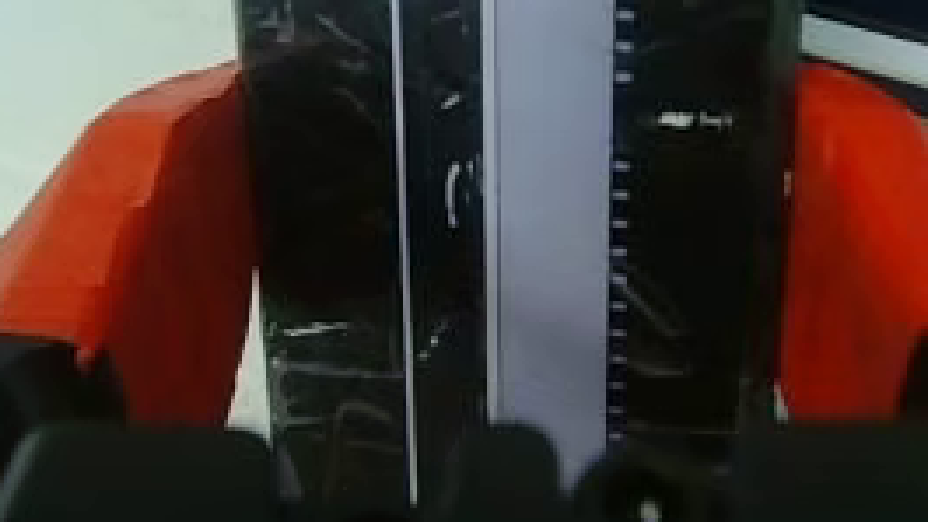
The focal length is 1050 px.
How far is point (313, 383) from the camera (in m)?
0.118
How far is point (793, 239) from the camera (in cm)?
10.8
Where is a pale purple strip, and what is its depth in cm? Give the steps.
Location: (555, 64)
Edge pixels: (481, 98), (614, 98)
Apparent span = 614 − 481 = 133 px
Real span ≈ 1.3 cm
Depth = focal length × real span ÷ apparent span = 1050 × 1.3 ÷ 133 = 10.3 cm
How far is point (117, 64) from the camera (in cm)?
16.7
